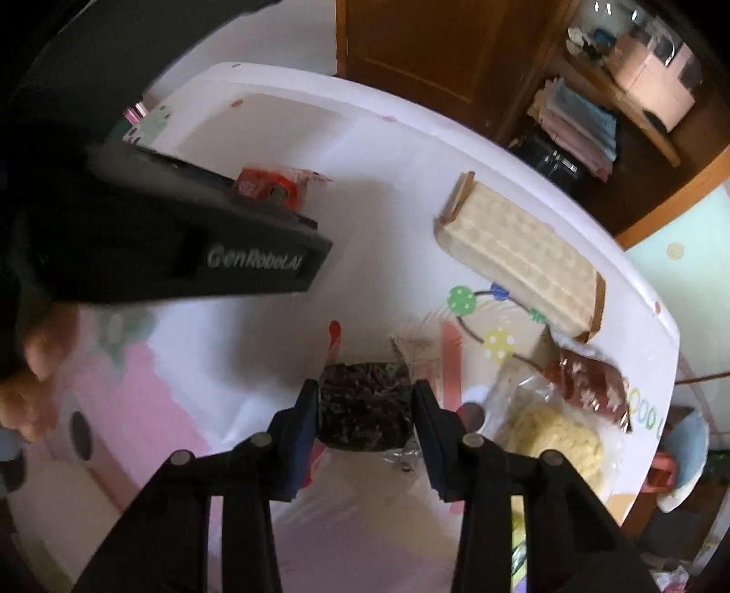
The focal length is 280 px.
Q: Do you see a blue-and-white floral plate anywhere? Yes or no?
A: no
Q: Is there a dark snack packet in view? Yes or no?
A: yes
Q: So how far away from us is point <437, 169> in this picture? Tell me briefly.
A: Close to 17.5 centimeters.
